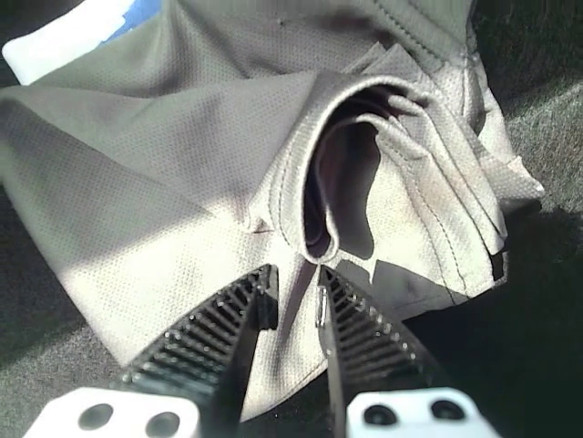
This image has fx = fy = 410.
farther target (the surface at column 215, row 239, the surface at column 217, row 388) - The surface at column 215, row 239.
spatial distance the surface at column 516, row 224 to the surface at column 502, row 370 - 8 centimetres.
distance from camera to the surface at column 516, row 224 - 21 centimetres.
